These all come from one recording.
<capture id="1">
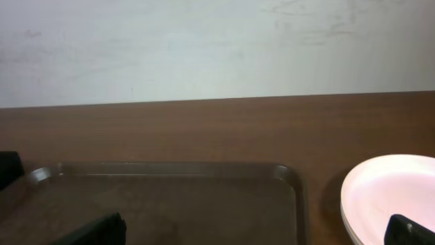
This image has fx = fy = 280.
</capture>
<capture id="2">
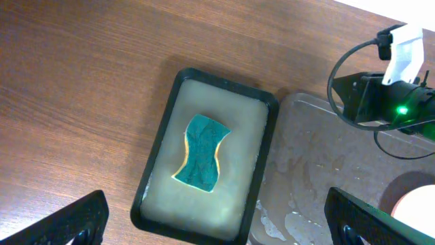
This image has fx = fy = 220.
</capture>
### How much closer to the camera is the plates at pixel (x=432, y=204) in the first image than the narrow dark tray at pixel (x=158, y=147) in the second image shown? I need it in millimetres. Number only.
74

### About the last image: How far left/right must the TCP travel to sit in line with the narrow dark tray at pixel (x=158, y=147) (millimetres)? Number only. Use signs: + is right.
-103

